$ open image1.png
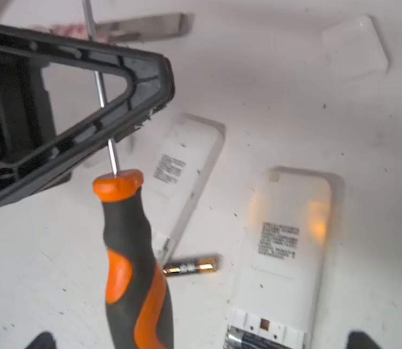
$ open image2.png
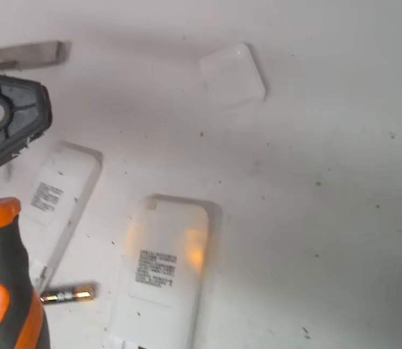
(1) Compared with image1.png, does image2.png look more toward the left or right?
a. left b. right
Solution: b
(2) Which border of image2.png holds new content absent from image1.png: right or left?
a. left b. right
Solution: b
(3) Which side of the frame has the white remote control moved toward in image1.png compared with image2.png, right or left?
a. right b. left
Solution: a
